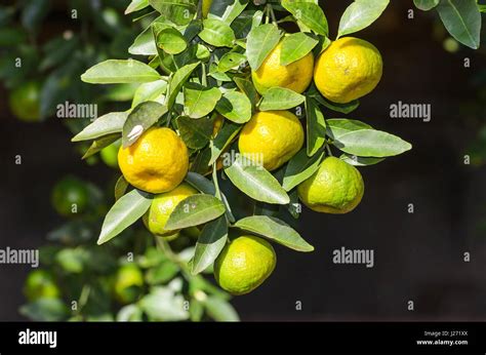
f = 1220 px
what is distance of the green leaf @ x=275, y=232 to the camera
[inches]

around 36.8 inches

what is distance of the green citrus fruit @ x=332, y=188 to the camera
[inches]

around 37.4 inches

what is distance of the yellow citrus fruit @ x=155, y=161 to the camera
[inches]

around 36.0 inches

